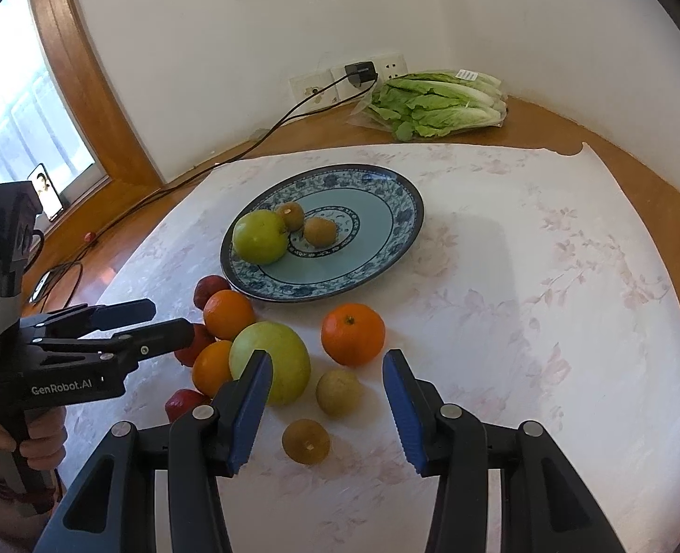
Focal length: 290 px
1. Please report the distance between the lens and the green apple seen at column 261, row 236.
20 cm
2. What's the distance to the blue patterned plate seen at column 399, row 212 from the camera position?
23 cm
3. For this image, determine the depth of the surface at column 139, row 275.
29 cm
4. How far are the green apple seen at column 261, row 236 and the surface at column 111, row 191 from each other?
52 cm
5. What depth does the camera see the surface at column 459, row 187 at?
25 cm
